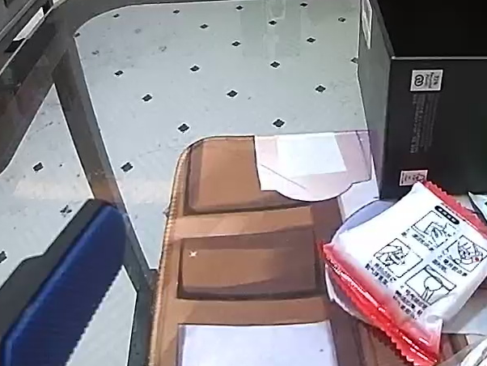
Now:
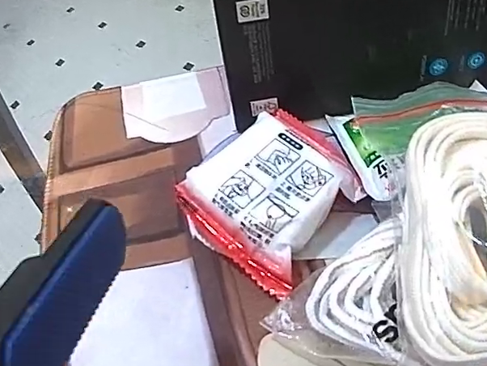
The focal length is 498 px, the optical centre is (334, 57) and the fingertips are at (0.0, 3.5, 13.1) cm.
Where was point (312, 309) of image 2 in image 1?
out of view
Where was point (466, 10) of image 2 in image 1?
out of view
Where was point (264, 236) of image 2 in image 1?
[417, 307]
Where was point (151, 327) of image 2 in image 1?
out of view
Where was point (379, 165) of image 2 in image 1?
out of view
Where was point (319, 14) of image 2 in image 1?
[484, 92]
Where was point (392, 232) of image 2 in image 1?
out of view
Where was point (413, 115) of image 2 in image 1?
out of view
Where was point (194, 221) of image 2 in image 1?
[336, 284]
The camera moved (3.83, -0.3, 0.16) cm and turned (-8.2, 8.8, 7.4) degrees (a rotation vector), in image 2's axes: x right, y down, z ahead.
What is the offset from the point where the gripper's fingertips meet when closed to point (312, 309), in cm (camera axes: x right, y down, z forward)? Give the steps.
In image 1: out of view, so can't triangulate
Depth by eye ≈ 14.8 cm
Right of the camera ≈ -0.7 cm
Down from the camera ≈ 8.2 cm
From the fingertips = (right, down, depth) - fingertips = (-0.7, 8.2, 14.8) - (0.0, 3.5, 13.1) = (-0.7, 4.7, 1.7) cm
Between the fingers? no
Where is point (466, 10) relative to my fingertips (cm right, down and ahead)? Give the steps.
In image 1: out of view, so can't triangulate
Depth by eye ≈ 22.6 cm
Right of the camera = (x - centre x) * depth / focal length = (466 - 334) * 22.6 / 498 = 6.0 cm
Down from the camera = (y - centre y) * depth / focal length = (10 - 57) * 22.6 / 498 = -2.1 cm
From the fingertips = (right, down, depth) - fingertips = (6.0, -2.1, 22.6) - (0.0, 3.5, 13.1) = (6.0, -5.6, 9.5) cm
Between the fingers? no
